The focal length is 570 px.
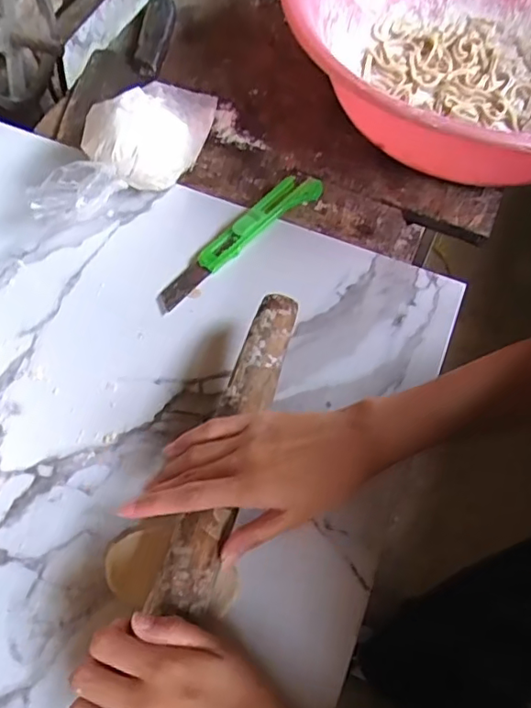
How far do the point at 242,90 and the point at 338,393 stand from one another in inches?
14.42

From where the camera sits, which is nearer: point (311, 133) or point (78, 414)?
point (78, 414)

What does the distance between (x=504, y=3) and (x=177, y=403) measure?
642 millimetres

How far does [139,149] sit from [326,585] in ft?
1.259

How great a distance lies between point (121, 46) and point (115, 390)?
41.3 centimetres

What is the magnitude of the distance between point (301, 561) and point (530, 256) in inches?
51.55

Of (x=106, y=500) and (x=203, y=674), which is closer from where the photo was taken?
(x=203, y=674)

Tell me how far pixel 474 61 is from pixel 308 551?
57.8 centimetres

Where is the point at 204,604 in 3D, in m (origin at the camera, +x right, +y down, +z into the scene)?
(-0.037, 0.156, 0.356)

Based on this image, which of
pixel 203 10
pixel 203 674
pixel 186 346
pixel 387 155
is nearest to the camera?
pixel 203 674

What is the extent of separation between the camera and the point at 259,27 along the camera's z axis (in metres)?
0.687

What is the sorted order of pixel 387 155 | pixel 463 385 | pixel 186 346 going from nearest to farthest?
pixel 463 385 → pixel 186 346 → pixel 387 155

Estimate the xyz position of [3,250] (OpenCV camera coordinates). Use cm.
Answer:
(-22.7, -9.0, 51.4)

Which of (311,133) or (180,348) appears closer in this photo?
(180,348)

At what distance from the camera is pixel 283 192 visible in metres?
0.533

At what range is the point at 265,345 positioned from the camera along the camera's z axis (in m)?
0.422

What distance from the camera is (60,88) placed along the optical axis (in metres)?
1.058

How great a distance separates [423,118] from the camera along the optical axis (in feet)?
1.451

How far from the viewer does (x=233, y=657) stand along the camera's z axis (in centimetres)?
32.7

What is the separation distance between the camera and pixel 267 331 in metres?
0.426

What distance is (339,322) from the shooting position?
48.3cm

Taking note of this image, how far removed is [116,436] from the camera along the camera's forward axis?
437 mm

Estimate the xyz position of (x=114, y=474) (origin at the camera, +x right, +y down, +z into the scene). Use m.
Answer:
(-0.109, 0.088, 0.424)
